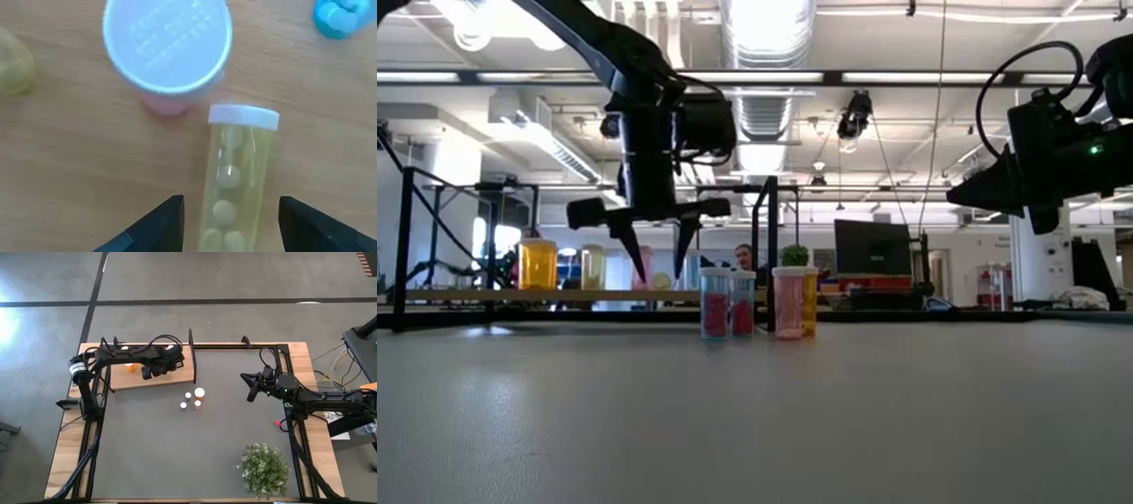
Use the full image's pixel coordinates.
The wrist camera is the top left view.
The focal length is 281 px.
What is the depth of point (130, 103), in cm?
11.7
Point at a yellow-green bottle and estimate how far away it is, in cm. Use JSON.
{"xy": [233, 195], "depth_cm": 11.3}
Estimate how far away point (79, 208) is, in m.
0.116
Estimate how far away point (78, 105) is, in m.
0.114
